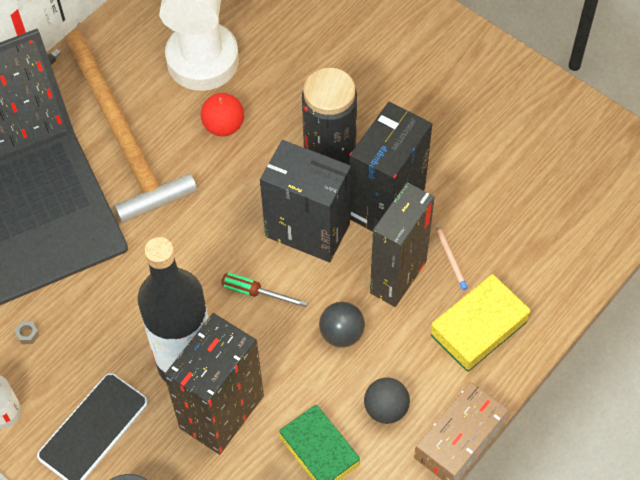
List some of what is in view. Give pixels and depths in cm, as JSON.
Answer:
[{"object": "ball", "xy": [386, 400], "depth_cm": 161.6}, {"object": "bottle", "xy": [169, 304], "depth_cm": 150.2}]

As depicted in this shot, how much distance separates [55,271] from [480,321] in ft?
1.829

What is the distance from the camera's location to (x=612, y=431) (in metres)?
2.628

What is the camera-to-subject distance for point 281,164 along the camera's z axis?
1.668 metres

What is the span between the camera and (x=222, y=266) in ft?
5.803

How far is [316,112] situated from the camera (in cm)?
172.4

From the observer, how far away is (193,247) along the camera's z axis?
5.850 feet

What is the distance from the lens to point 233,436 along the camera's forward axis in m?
1.651

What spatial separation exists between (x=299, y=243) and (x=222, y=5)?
431 mm

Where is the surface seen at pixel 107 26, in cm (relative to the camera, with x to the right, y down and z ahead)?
(-31.2, -31.4, 196.3)

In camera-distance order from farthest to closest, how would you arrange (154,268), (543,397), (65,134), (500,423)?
(543,397)
(65,134)
(500,423)
(154,268)

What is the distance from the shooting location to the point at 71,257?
176.4 cm

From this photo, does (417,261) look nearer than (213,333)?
No

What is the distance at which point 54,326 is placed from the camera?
1729 mm

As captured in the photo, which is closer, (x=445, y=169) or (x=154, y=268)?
(x=154, y=268)

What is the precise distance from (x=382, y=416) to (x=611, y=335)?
1.222 metres

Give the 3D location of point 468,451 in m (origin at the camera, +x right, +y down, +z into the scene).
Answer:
(0.177, 0.253, 1.596)

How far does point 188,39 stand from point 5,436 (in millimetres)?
588
